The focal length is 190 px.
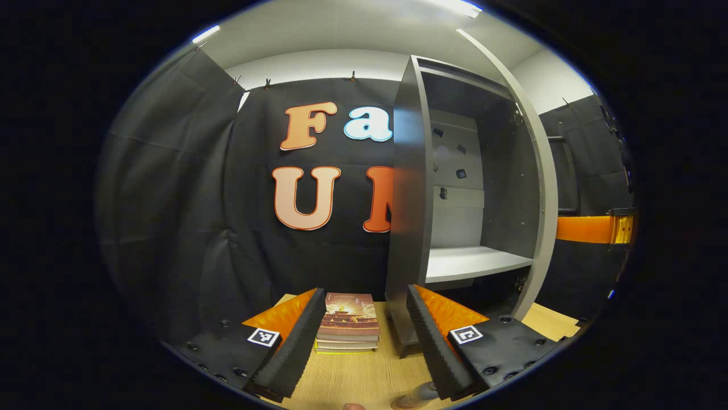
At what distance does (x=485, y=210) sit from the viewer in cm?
58.7

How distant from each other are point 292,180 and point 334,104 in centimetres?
49.7

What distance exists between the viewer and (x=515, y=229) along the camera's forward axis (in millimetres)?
417

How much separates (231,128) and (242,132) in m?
0.107

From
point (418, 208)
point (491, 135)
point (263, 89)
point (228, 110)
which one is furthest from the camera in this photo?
point (263, 89)

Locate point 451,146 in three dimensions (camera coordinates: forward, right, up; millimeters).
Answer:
(610, 345, 275)

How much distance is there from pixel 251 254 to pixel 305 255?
0.288 meters

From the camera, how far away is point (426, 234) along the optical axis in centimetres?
30.3

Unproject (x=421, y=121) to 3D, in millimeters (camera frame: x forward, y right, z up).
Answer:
(312, 118, 199)

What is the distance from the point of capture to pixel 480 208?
597 mm

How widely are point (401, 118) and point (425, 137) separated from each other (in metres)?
0.257

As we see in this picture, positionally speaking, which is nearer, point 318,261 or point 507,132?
point 507,132

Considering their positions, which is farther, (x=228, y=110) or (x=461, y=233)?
(x=228, y=110)

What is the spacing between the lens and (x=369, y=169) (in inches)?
29.40

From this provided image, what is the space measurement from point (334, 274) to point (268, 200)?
48.8 cm

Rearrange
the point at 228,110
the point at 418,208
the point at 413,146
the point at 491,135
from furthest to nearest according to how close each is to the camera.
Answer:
the point at 228,110 → the point at 491,135 → the point at 413,146 → the point at 418,208

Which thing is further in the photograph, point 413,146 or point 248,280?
point 248,280

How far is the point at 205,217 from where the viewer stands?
615 millimetres

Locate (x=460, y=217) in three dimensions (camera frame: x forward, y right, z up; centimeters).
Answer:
(59.7, 36.0, -3.9)

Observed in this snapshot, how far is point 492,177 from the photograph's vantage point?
1.784ft

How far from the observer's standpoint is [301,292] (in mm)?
760

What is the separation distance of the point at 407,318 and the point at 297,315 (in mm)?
334

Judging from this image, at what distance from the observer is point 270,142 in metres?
0.775
